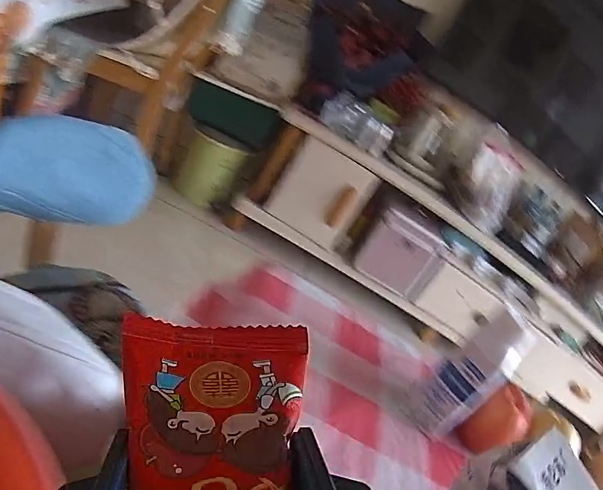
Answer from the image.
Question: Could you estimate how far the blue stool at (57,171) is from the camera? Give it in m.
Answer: 0.503 m.

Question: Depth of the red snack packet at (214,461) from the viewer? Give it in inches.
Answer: 3.9 in.

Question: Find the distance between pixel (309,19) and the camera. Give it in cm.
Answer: 132.0 cm.

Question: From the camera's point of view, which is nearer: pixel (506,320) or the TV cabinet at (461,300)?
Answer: Pixel (506,320).

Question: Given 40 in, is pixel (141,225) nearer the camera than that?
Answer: No.

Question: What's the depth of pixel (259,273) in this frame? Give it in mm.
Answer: 487 mm.

